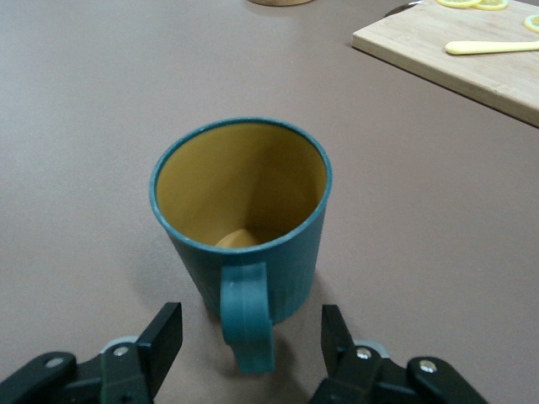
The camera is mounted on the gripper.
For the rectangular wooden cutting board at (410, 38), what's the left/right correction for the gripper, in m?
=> Right 0.179m
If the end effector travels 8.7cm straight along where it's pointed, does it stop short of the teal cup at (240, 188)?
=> No
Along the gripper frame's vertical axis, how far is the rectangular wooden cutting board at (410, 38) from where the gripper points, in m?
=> Up 0.246m
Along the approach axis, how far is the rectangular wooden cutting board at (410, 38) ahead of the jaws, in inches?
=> Roughly 10.0in
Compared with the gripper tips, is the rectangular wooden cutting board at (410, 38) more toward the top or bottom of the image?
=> Top
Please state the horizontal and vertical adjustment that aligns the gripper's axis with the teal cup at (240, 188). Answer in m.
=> Left 0.010m, up 0.069m
